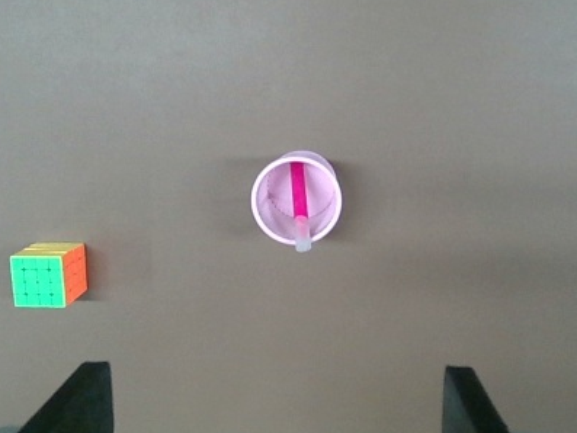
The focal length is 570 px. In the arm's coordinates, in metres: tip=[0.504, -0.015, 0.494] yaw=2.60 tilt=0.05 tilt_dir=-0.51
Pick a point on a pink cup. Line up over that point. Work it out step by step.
Pink cup: at (275, 228)
Going straight down, the gripper lands at: (327, 204)
Offset right in the image ≈ -0.052 m
Offset up in the image ≈ -0.018 m
Image right, in the arm's axes = (cos(yaw), sin(yaw)) = (cos(2.60), sin(2.60)) = (-0.857, 0.516)
Image up, in the arm's axes = (-sin(yaw), cos(yaw)) = (-0.516, -0.857)
Move = offset right · image right + offset up · image up = -0.052 · (-0.857, 0.516) + (-0.018) · (-0.516, -0.857) = (0.054, -0.011) m
Target = tip + move = (0.504, -0.015) + (0.054, -0.011) = (0.558, -0.026) m
Length of the move = √(0.054² + (-0.011)²) = 0.055 m
Lined up before moving (within 0.02 m)? 0.055 ≥ 0.02, so no
